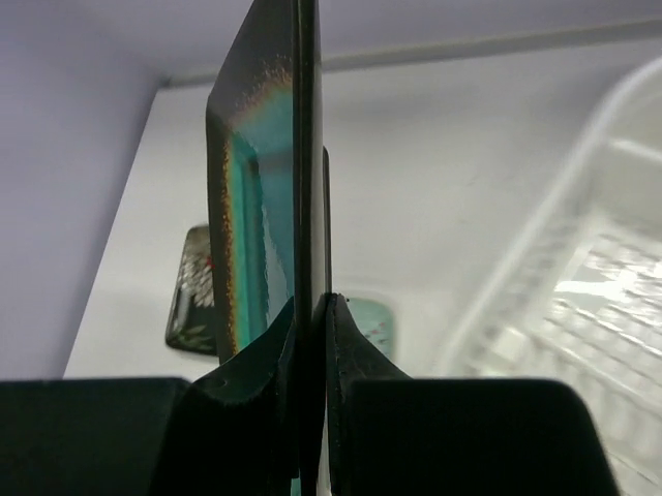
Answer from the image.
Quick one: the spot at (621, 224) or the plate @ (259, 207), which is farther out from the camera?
The spot at (621, 224), I'd say.
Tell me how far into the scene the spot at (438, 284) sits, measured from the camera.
492 mm, roughly.
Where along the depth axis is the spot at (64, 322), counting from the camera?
Close to 725 mm.
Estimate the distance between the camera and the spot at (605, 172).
That's 452 mm.
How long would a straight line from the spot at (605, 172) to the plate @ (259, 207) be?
Around 418 mm.
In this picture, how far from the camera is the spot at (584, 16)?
The camera is 501 mm from the spot at (584, 16).
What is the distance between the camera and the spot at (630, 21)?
Depth: 491 mm.
